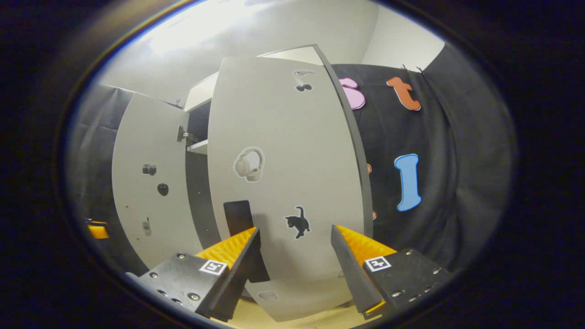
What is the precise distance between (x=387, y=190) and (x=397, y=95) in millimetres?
596

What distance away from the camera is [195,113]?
1.384ft

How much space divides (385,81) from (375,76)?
6.8 cm

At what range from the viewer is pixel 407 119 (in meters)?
0.557

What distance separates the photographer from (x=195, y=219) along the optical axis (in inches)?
14.98

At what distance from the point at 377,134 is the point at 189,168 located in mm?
792

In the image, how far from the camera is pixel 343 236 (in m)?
0.122

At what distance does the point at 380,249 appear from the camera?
0.287ft

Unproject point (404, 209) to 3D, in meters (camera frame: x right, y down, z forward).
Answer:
(0.571, 0.245, 0.567)

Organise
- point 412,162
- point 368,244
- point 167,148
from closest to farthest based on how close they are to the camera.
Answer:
point 368,244
point 167,148
point 412,162

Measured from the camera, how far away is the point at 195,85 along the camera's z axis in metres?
0.412

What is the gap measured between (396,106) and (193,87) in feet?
3.212

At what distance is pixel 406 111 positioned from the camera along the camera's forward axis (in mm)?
556

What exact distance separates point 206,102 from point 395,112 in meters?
0.846

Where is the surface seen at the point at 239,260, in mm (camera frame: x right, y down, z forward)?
(-42, 80, 86)

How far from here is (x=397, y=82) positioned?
56.0 cm

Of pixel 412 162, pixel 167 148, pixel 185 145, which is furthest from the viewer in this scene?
pixel 412 162

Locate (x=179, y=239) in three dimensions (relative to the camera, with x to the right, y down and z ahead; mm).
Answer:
(-328, 234, 276)

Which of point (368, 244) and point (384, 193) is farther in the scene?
point (384, 193)

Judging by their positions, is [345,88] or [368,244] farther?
[345,88]

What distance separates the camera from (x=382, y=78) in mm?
580

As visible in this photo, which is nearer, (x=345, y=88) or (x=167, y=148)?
(x=167, y=148)

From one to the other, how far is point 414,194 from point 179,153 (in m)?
1.025
